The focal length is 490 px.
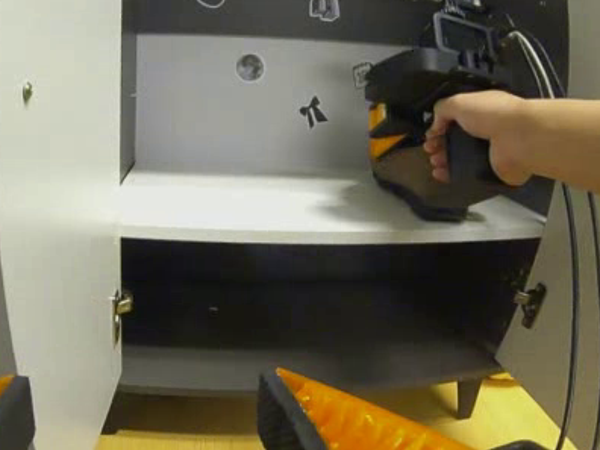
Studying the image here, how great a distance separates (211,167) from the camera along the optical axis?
695 millimetres

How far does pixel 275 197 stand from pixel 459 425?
17.49 inches

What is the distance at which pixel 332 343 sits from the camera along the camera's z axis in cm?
59.1

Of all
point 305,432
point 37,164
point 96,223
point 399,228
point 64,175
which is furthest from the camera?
point 399,228

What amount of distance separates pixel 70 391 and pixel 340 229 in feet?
0.947

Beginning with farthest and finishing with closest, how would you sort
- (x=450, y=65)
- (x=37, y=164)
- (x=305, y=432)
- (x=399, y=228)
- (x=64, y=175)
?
1. (x=399, y=228)
2. (x=450, y=65)
3. (x=64, y=175)
4. (x=37, y=164)
5. (x=305, y=432)

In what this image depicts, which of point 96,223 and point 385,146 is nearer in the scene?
point 96,223

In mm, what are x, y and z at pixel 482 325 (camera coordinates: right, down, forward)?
(252, 155, 611)

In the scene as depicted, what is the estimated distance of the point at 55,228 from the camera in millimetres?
234

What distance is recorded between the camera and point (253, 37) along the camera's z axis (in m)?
0.641

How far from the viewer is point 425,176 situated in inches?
19.06

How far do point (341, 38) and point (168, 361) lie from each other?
1.788 ft

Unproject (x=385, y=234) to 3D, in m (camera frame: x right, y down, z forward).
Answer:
(0.085, 0.012, 0.471)

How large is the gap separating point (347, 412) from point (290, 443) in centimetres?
1.9

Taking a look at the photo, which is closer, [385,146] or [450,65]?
[450,65]

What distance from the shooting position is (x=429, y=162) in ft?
1.544

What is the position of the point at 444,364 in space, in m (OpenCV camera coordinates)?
(0.186, 0.193, 0.557)

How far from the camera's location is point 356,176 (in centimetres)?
69.1

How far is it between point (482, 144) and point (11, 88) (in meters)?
0.357

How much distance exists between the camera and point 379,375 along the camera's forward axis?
535 millimetres

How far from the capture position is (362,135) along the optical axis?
72.6cm

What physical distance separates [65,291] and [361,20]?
605 millimetres

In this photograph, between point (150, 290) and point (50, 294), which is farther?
point (150, 290)
